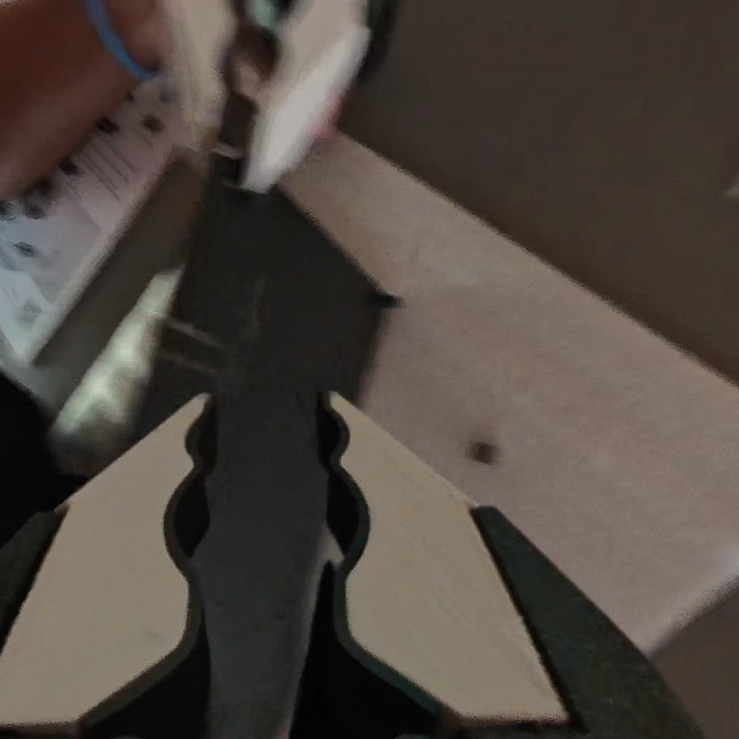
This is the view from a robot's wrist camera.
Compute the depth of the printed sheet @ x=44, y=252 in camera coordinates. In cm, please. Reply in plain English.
In this image, the depth of the printed sheet @ x=44, y=252 is roughly 40cm.
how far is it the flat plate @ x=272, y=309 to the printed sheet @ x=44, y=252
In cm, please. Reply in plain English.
Straight-line distance, the flat plate @ x=272, y=309 to the printed sheet @ x=44, y=252: 29cm.
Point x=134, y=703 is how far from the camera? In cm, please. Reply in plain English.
From the viewpoint of this photo, point x=134, y=703 is 6cm away.
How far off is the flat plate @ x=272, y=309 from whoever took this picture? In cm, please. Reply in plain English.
The range from the camera to the flat plate @ x=272, y=309 is 20cm.
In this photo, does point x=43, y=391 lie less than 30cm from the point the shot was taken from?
nope
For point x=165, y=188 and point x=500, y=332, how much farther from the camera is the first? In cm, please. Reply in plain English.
Depth-wise, point x=165, y=188 exceeds point x=500, y=332 by 10cm.
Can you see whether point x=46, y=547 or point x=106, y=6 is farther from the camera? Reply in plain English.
Of point x=46, y=547 and point x=106, y=6, the one farther from the camera is point x=106, y=6.
